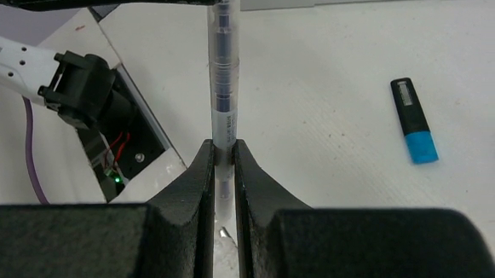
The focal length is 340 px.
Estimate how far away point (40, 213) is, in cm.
3.4
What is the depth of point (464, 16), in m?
0.427
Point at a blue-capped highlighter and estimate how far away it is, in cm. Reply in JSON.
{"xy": [416, 130], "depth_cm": 37.5}
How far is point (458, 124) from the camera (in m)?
0.377
